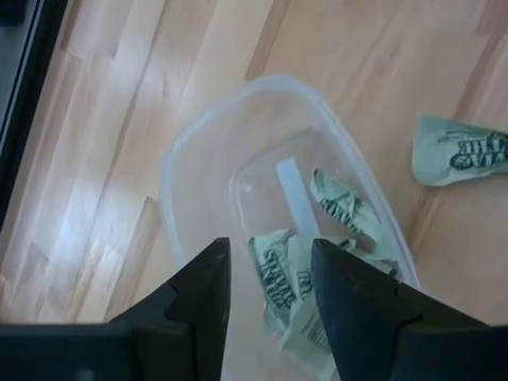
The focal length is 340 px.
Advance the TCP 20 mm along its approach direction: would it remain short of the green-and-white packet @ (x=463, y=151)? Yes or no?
Yes

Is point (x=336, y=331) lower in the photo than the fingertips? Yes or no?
Yes

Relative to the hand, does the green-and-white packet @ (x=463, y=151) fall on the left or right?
Right

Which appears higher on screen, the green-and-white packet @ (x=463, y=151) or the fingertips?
The green-and-white packet @ (x=463, y=151)

